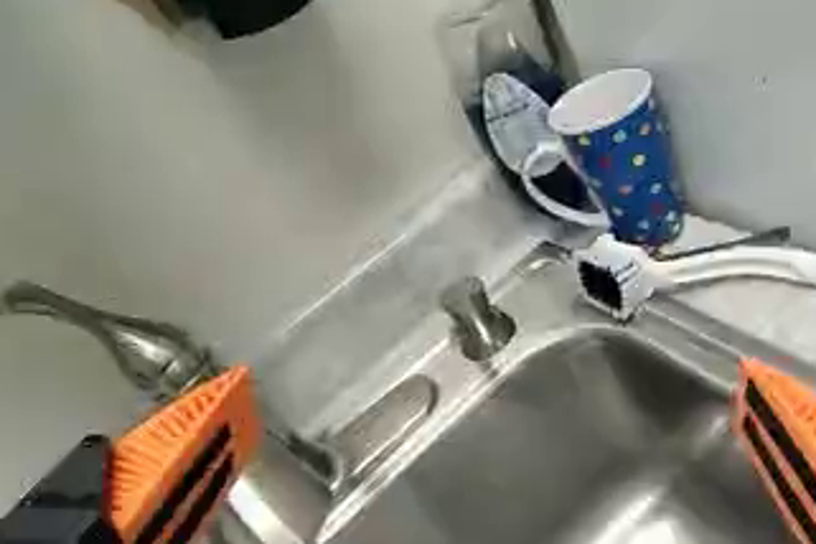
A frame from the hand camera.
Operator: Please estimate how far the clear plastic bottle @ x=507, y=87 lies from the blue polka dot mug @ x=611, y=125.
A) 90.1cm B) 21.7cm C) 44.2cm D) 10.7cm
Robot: D)
